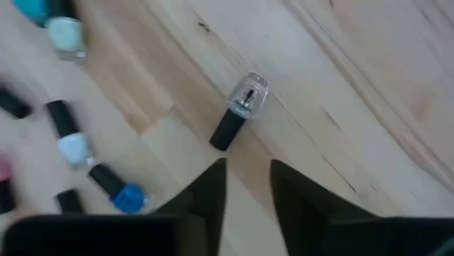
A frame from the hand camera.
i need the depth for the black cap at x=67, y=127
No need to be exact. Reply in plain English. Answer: I'd say 8 inches.
